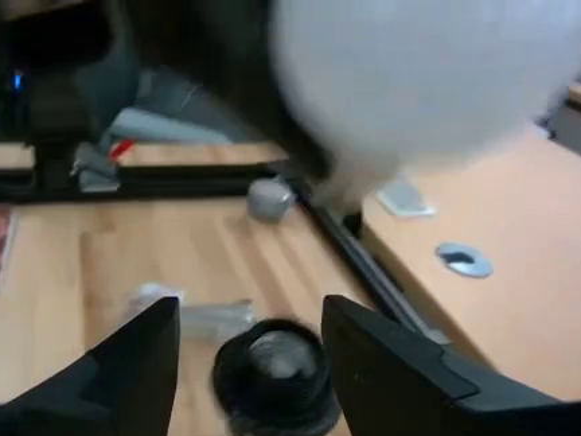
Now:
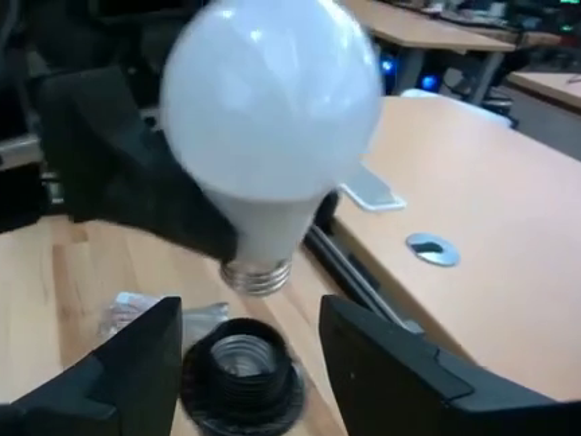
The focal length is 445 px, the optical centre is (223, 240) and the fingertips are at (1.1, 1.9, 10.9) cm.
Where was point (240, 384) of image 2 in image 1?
[274, 385]
